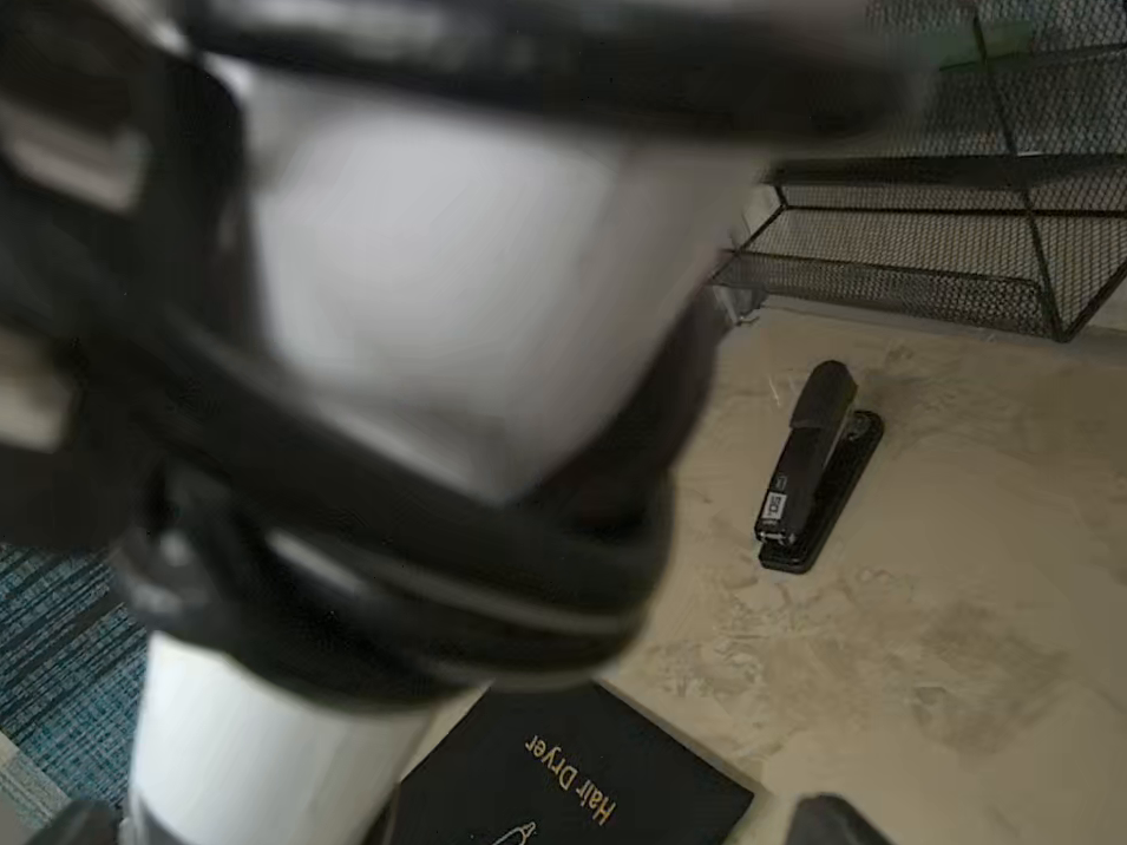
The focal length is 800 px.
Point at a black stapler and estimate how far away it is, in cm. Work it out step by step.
Position in the image: (833, 430)
Edges: (765, 565), (856, 383)
Span in the image = √((856 − 765)² + (565 − 383)²) = 203 px
Physical span ≈ 15.0 cm
Distance from the camera = focal length × physical span ÷ span in the image = 800 × 15.0 ÷ 203 = 59.1 cm
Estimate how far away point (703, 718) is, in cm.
50.9
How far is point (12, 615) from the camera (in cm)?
68.6
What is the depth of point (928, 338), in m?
0.681
